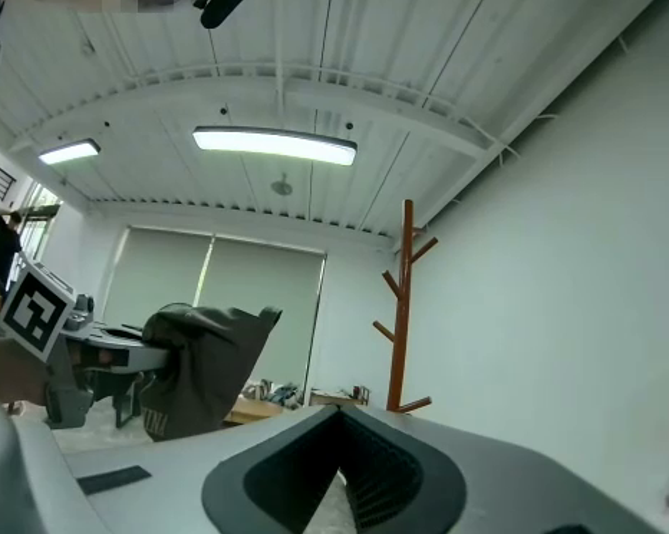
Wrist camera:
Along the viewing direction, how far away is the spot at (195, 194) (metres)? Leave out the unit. 2.60
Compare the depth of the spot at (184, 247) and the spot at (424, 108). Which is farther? spot at (184, 247)
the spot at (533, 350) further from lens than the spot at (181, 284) No.
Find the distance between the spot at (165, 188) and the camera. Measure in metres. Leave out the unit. 2.48
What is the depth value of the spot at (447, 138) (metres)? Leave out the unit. 1.30
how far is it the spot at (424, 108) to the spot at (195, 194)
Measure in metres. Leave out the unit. 2.75
